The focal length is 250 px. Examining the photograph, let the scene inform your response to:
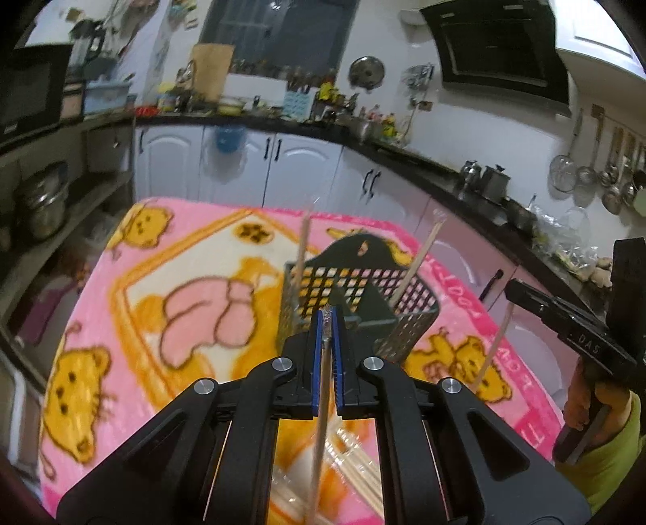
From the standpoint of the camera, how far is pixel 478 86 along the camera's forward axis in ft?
3.014

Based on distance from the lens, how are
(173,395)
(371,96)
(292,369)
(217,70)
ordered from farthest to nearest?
(371,96)
(217,70)
(173,395)
(292,369)

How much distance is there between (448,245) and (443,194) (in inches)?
6.21

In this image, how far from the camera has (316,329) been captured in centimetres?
9.9

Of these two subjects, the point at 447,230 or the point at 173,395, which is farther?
the point at 447,230

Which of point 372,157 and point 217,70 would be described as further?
point 217,70

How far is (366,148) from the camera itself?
1.151 meters

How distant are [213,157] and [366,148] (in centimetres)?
83.6

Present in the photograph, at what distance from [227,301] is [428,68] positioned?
199.1 cm

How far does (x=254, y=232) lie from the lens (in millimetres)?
529

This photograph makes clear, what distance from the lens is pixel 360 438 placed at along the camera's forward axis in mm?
221

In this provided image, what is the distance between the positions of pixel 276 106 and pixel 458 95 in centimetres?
127.9

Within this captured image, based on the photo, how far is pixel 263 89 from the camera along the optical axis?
1.499 metres

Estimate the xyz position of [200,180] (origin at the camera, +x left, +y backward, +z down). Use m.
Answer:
(0.711, -1.280, -0.446)

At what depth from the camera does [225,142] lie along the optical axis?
112.9 cm

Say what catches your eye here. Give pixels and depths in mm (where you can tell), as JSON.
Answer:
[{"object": "thin wrapped chopstick", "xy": [321, 436]}, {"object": "black basket", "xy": [408, 331], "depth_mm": 279}, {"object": "pink blanket", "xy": [133, 307], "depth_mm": 277}]

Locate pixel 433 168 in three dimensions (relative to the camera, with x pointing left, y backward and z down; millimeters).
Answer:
(-547, -1092, -438)

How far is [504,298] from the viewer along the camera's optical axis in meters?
0.490
